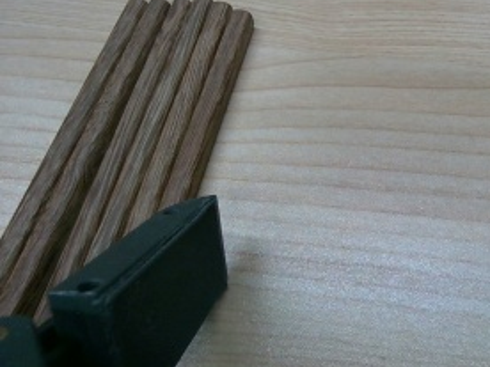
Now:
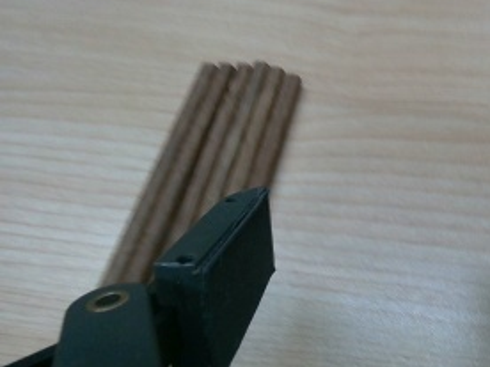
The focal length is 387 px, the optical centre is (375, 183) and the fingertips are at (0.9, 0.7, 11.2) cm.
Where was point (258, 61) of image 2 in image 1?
out of view
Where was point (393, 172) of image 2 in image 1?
[365, 127]
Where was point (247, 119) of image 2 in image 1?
[183, 65]
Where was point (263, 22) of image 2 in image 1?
out of view
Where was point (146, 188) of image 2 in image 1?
[52, 153]
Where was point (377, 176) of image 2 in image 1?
[345, 132]
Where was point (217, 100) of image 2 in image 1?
[146, 42]
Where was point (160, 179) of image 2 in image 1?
[70, 142]
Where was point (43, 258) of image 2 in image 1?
out of view
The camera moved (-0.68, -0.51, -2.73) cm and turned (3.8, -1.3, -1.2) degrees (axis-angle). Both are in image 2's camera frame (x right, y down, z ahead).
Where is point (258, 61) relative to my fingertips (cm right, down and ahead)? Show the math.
Match in image 1: out of view, so can't triangulate
Estimated depth ≈ 16.7 cm
Right of the camera = (x − centre x) × depth ÷ focal length = (258 − 375) × 16.7 ÷ 387 = -5.0 cm
Down from the camera = (y − centre y) × depth ÷ focal length = (61 − 183) × 16.7 ÷ 387 = -5.3 cm
Offset = (right, down, depth) − fingertips = (-5.0, -5.3, 16.7) − (0.9, 0.7, 11.2) = (-5.9, -6.0, 5.5) cm
Between the fingers? no
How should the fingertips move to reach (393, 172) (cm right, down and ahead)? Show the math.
Match in image 1: (365, 127)
Lens distortion: small
Corrected for the turn = (365, 127) rotated by (-3.8, 1.3, 1.2) degrees = (375, 153)
Shift in y = 153 − 172 = -19 px
Pixels from centre = 153 − 183 = -30 px
Depth = (focal length × move down − pixels from centre × move ahead) ÷ shift = (387 × (-0.51) − (-30) × (-2.73)) ÷ (-19) = (-197.37 − 81.9) ÷ (-19) = -279.27 ÷ (-19) = 14.7 cm
Right of the camera = (x − centre x) × depth ÷ focal length = (393 − 375) × 14.7 ÷ 387 = 0.7 cm
Down from the camera = (y − centre y) × depth ÷ focal length = (172 − 183) × 14.7 ÷ 387 = -0.4 cm
Offset = (right, down, depth) − fingertips = (0.7, -0.4, 14.7) − (0.9, 0.7, 11.2) = (-0.2, -1.1, 3.5) cm
Between the fingers? no
